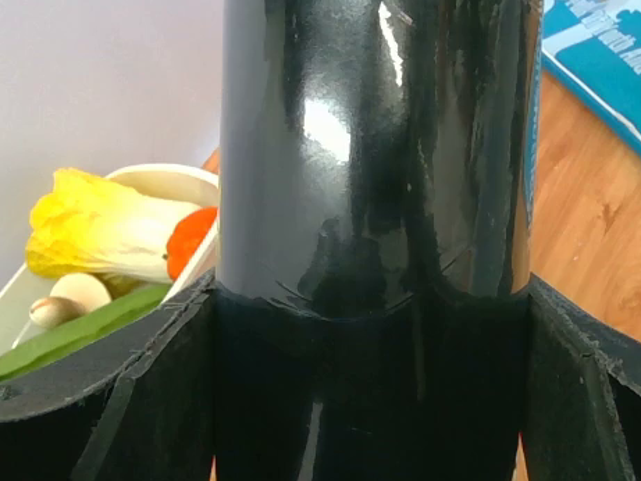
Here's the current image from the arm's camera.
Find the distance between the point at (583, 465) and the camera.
It's roughly 9.6 cm from the lens.
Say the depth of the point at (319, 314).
Maybe 10.5 cm.
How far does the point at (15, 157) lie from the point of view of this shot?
That's 64.7 cm.
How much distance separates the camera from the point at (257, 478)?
Somewhere near 11.7 cm.
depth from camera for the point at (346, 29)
Approximately 9.6 cm.
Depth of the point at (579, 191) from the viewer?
The depth is 39.8 cm.
